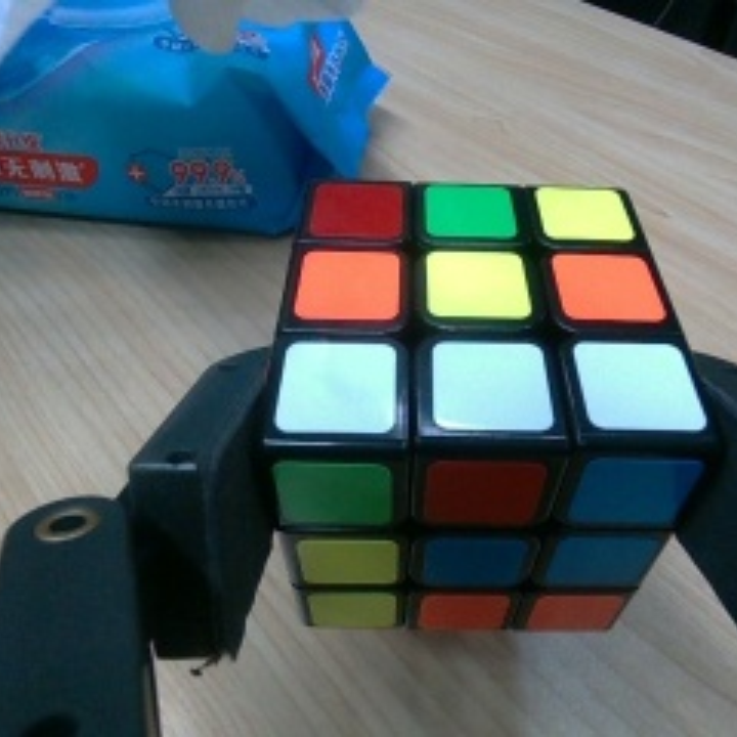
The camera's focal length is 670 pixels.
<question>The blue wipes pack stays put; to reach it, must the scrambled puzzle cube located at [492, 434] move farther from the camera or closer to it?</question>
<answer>Farther.</answer>
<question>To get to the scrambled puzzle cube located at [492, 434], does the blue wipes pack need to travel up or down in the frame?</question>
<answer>Down.</answer>
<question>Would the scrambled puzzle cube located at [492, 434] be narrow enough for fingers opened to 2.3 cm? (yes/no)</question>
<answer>No.</answer>
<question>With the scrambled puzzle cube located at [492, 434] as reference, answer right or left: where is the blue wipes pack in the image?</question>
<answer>Left.</answer>
